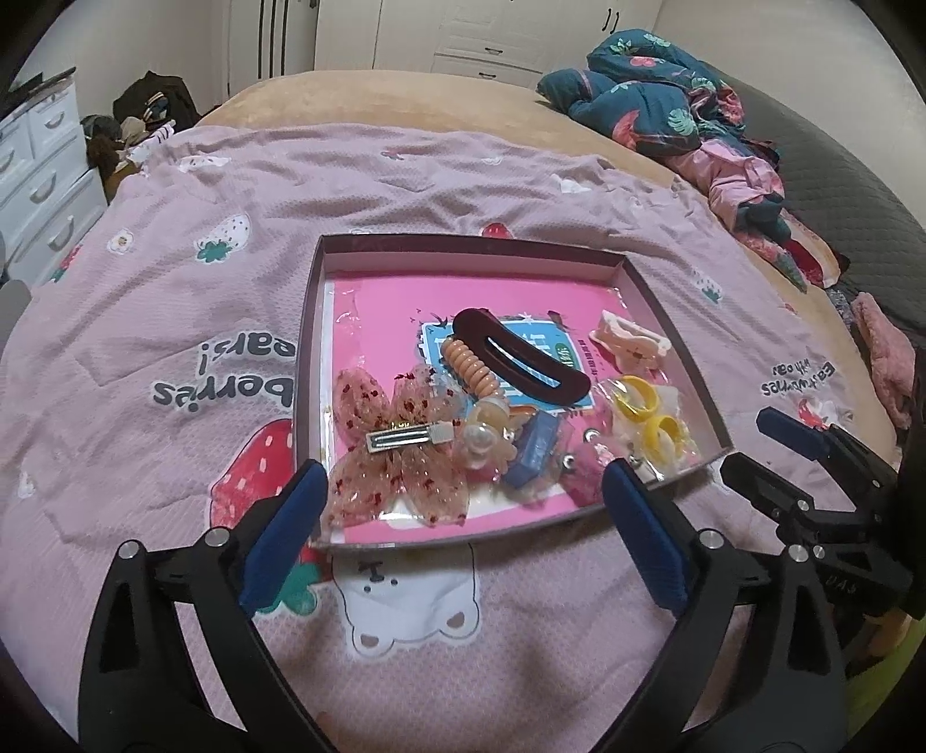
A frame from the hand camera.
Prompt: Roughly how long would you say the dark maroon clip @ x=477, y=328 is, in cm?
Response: around 10.9 cm

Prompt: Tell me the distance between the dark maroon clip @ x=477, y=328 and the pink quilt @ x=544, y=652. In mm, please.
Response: Roughly 217 mm.

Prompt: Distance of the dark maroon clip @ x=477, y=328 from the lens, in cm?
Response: 25.2 cm.

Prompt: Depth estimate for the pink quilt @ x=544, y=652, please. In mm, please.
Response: Close to 150 mm.

